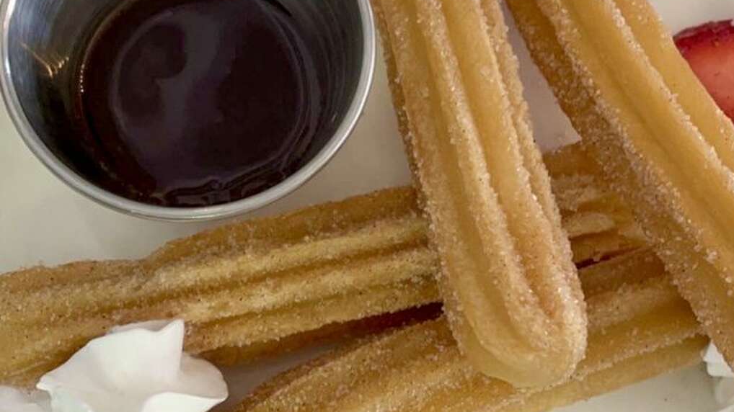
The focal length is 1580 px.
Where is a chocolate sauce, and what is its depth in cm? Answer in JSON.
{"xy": [196, 93], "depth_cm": 28.4}
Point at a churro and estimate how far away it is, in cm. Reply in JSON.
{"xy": [459, 96], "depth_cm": 27.5}
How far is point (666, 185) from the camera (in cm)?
27.6
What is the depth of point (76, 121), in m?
0.281
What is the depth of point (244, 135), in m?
0.283
